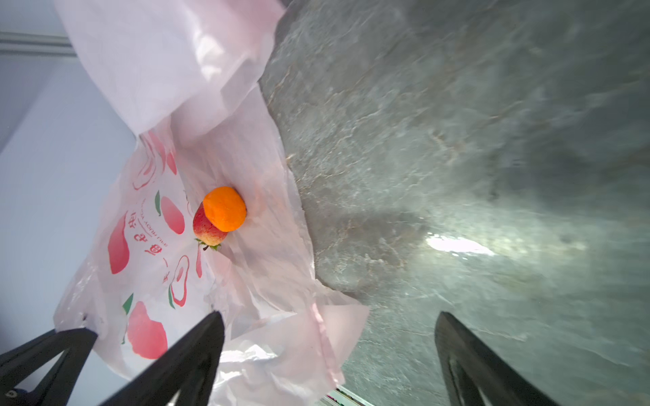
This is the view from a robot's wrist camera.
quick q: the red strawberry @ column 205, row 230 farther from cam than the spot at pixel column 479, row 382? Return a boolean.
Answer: true
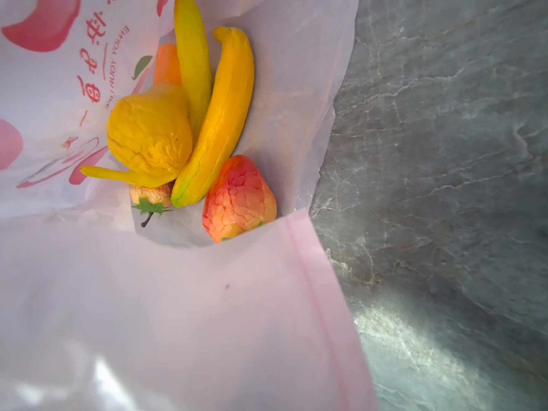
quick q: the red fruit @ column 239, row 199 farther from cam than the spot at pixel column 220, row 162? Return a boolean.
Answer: false
